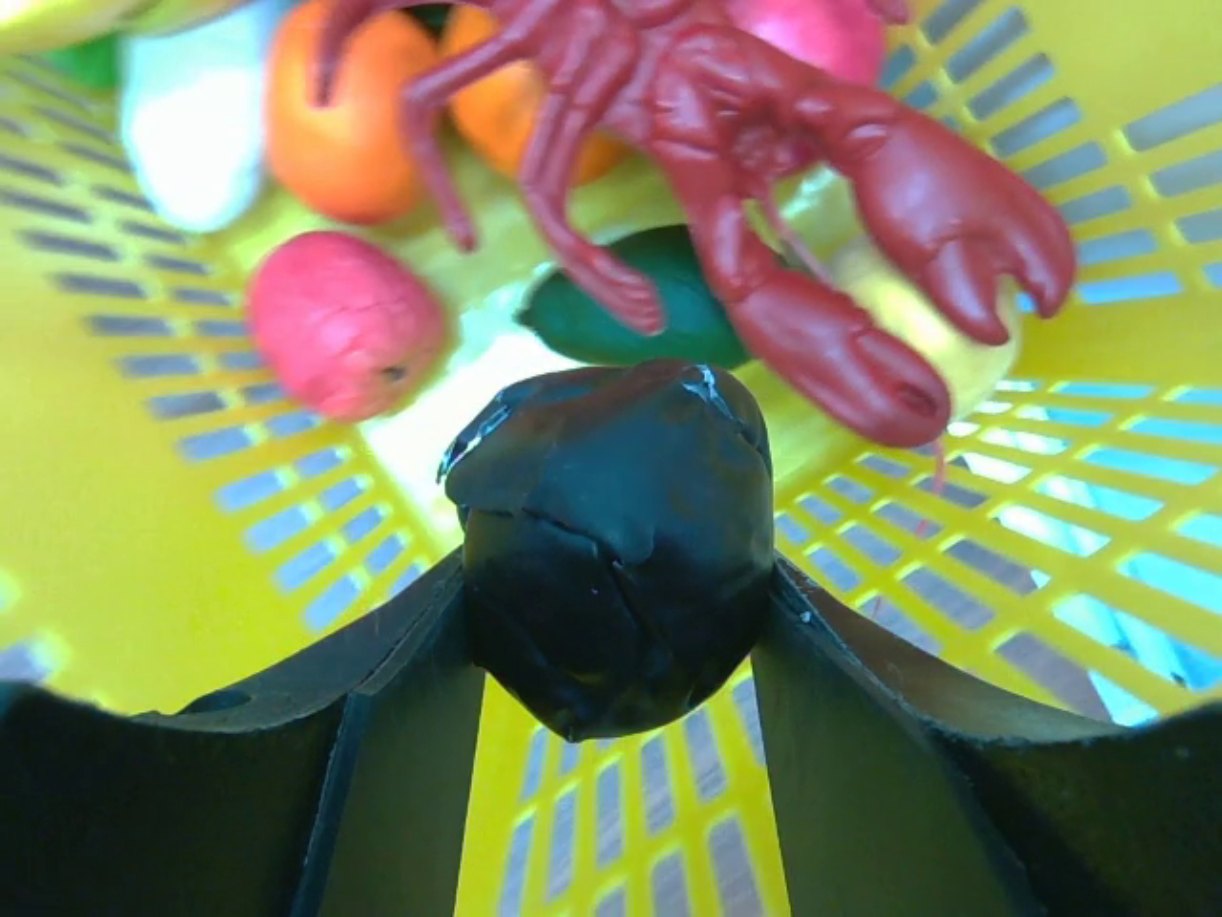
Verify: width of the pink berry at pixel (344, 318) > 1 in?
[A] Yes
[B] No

A

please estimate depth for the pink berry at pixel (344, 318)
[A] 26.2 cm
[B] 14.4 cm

A

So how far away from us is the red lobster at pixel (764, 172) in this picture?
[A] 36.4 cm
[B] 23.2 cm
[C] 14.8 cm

B

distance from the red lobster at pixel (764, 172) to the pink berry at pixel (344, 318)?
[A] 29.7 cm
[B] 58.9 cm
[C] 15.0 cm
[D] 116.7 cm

C

